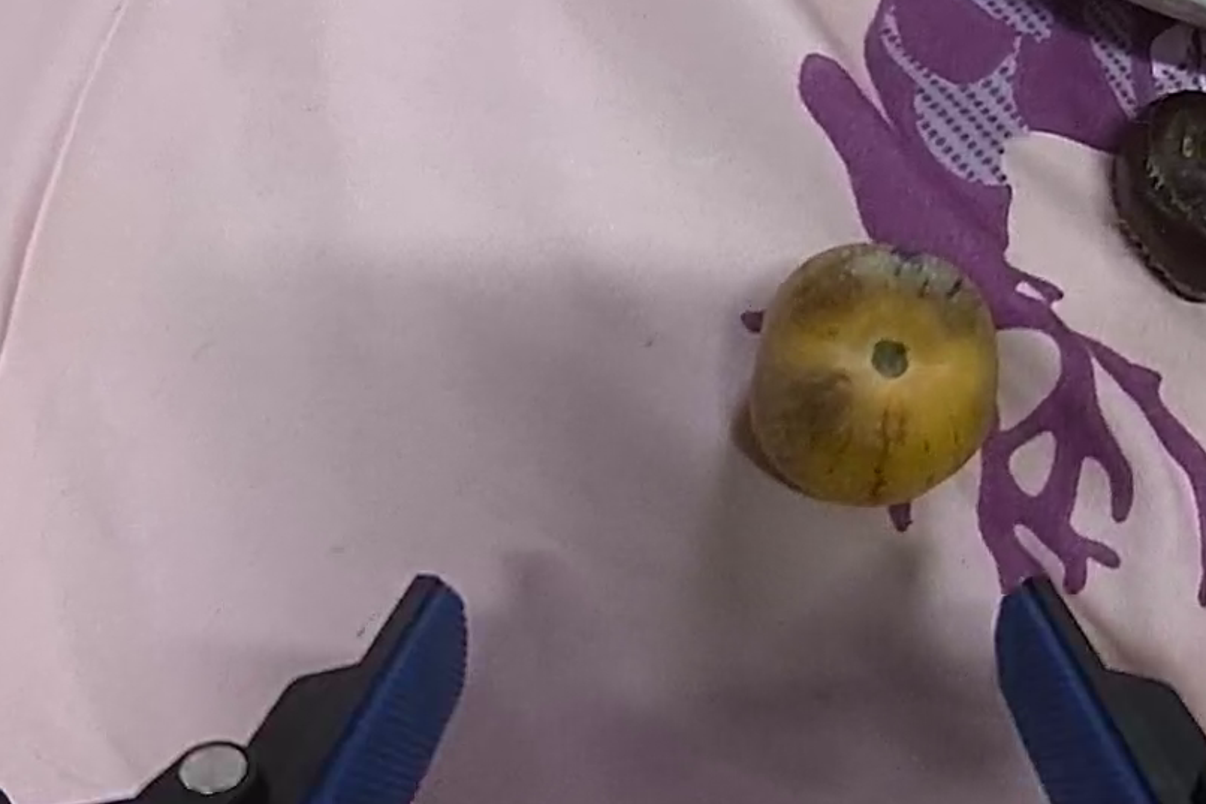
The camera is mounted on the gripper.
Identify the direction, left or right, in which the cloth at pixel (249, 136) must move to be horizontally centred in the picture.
right
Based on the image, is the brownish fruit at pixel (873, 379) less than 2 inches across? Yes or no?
Yes
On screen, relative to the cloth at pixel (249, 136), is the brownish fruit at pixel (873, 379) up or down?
down
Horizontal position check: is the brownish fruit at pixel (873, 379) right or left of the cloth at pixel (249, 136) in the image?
right
